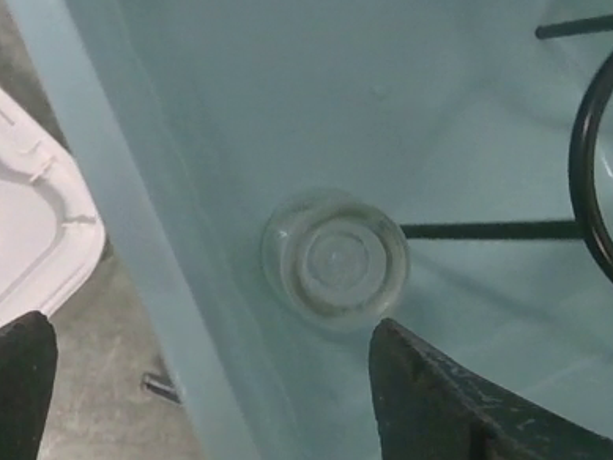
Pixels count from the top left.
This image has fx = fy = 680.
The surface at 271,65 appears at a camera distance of 28.6 centimeters.
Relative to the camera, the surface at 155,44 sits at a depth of 27.9 centimeters.
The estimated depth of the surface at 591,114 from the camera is 17.1 centimeters.
